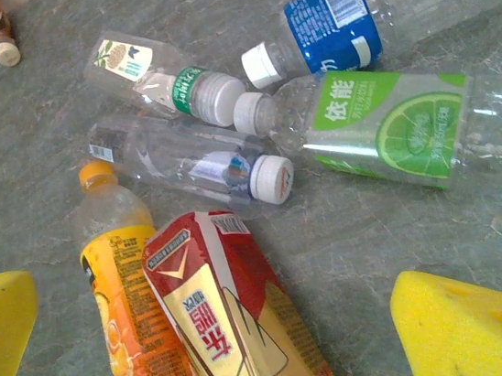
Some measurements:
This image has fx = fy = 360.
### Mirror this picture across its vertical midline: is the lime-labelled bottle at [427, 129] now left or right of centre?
Left

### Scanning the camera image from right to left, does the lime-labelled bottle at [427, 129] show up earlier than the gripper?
Yes

